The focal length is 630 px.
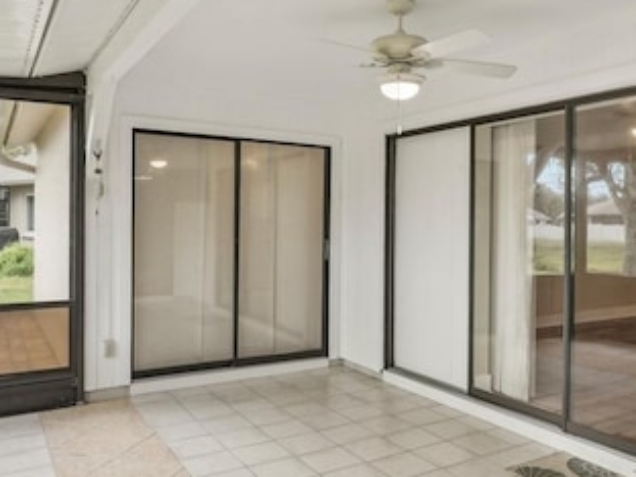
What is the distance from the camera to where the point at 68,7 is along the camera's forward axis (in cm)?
307

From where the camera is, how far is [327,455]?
13.3 ft

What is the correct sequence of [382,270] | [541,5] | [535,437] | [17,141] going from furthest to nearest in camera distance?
[382,270], [17,141], [535,437], [541,5]

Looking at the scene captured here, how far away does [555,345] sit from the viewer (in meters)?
4.22

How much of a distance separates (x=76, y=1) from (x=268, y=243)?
341 cm

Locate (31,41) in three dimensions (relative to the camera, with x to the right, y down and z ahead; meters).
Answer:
(-1.66, -1.16, 3.81)

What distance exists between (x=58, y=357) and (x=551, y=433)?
12.1ft

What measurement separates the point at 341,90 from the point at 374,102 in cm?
35

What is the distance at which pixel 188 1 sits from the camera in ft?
8.47

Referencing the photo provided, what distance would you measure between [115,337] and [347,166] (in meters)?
2.64

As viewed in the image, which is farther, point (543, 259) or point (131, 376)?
point (131, 376)

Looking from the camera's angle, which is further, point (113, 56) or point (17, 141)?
point (17, 141)

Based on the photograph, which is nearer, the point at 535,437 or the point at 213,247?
the point at 535,437

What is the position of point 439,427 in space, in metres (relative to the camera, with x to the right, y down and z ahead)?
(0.88, 1.35, 4.55)

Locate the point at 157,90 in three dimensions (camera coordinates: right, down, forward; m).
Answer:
(-1.33, -1.25, 5.41)

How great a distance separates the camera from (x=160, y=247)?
565 centimetres

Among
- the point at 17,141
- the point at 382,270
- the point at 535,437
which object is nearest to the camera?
the point at 535,437

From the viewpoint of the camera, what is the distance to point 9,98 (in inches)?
191

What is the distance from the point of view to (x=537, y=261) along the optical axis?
14.2ft

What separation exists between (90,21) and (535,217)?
305 centimetres

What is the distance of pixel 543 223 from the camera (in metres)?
4.27

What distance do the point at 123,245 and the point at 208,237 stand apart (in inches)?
30.9

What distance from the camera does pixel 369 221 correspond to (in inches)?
237
